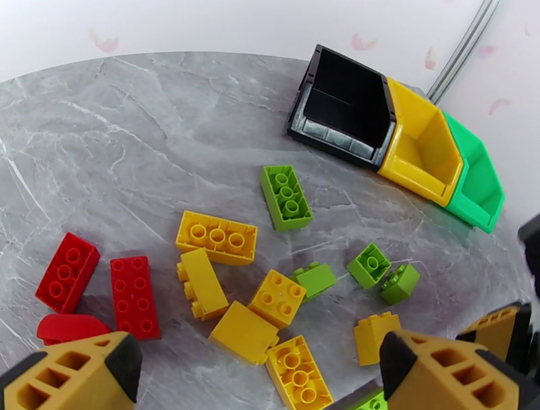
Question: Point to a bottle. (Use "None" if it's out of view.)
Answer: None

